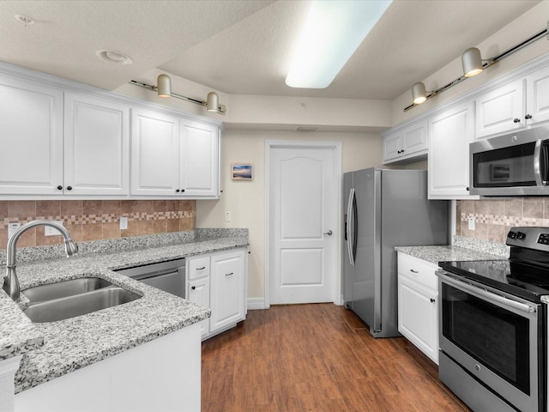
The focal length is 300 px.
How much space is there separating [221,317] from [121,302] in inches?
58.5

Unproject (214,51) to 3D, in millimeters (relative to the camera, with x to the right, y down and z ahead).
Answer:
(-494, -1258, 2453)

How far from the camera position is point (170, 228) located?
3199mm

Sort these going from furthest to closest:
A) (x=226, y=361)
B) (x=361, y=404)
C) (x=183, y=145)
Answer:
(x=183, y=145) > (x=226, y=361) > (x=361, y=404)

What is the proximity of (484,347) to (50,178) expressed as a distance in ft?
9.80

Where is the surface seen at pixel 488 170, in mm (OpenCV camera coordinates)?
(1479, -246, 2076)

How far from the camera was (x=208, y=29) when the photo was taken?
1538 mm

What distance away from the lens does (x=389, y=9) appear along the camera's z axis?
6.18 feet

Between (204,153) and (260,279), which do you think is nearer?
(204,153)

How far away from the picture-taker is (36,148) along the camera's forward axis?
2006mm

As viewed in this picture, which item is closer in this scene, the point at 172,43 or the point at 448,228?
the point at 172,43

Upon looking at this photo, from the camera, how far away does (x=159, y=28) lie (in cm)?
152

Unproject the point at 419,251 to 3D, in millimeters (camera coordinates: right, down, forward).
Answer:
(1285, 400, 2670)

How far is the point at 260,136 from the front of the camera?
370 cm

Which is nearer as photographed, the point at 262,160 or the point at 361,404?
the point at 361,404

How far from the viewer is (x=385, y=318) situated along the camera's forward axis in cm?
291

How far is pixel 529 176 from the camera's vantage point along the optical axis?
5.83 ft

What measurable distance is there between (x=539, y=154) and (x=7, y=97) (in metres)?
3.19

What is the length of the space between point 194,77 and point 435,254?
9.01 feet

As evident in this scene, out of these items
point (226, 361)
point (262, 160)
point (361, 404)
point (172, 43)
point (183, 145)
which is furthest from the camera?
point (262, 160)

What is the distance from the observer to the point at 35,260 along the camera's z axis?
2.23 metres

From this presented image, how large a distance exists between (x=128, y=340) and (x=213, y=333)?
2.02m

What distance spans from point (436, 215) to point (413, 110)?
1.14 metres
